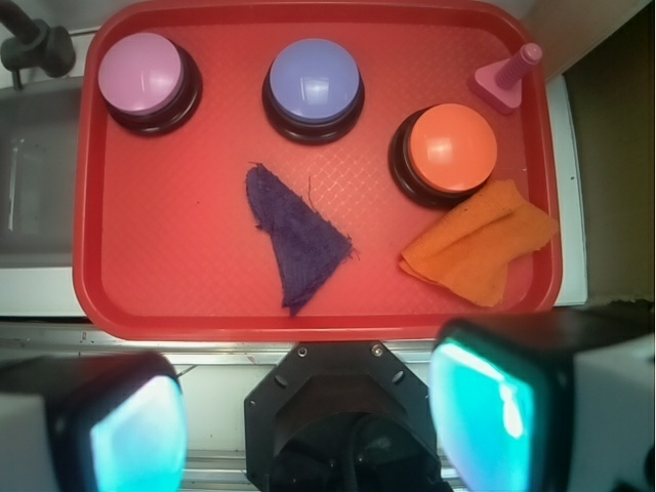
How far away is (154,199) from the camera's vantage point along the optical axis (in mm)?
293

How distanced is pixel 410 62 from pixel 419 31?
1.36 inches

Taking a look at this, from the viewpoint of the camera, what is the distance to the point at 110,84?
269mm

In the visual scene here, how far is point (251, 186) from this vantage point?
0.293 meters

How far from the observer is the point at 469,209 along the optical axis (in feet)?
0.924

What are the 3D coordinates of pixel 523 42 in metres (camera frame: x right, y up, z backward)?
(0.202, 0.199, -0.300)

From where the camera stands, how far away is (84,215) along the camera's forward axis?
0.277 m

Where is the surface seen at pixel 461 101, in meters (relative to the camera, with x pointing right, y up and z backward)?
(0.138, 0.137, -0.303)

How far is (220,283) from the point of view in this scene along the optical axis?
0.950ft

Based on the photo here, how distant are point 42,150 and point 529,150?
45.2 centimetres

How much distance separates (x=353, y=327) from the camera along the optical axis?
0.276 metres

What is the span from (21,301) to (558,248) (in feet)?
1.589

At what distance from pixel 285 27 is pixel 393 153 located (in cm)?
15.6

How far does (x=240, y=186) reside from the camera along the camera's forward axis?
0.295 m

